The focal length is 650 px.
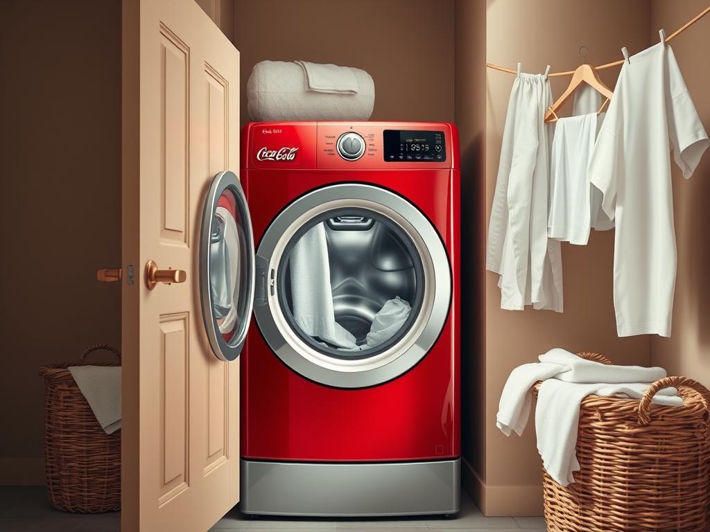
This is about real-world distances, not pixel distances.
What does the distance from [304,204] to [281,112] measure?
0.39 meters

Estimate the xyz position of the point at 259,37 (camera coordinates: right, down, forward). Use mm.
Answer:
(-419, -1006, 2873)

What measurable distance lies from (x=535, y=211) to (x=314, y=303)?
2.62 ft

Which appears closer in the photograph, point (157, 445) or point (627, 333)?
point (157, 445)

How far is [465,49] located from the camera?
105 inches

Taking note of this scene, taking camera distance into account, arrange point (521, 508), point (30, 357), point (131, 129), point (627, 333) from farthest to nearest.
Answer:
1. point (30, 357)
2. point (521, 508)
3. point (627, 333)
4. point (131, 129)

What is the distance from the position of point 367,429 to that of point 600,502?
2.61 feet

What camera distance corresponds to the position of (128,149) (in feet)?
4.66

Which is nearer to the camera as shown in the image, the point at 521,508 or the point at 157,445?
the point at 157,445

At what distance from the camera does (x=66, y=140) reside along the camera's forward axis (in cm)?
270

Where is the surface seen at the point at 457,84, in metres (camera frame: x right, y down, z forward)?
(0.44, -0.78, 2.83)

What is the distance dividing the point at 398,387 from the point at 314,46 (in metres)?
1.57

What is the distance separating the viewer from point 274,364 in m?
2.20

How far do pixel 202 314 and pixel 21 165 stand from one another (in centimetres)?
143

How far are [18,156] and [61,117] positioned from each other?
23cm

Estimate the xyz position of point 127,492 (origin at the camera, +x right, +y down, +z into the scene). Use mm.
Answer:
(-489, 486, 1405)

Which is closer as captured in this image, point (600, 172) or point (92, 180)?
point (600, 172)

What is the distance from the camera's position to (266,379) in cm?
220

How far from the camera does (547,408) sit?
1727mm

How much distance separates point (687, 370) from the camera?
2020mm

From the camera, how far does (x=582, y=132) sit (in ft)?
6.54

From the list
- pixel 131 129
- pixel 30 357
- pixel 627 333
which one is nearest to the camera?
pixel 131 129

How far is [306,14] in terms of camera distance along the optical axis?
9.43 feet
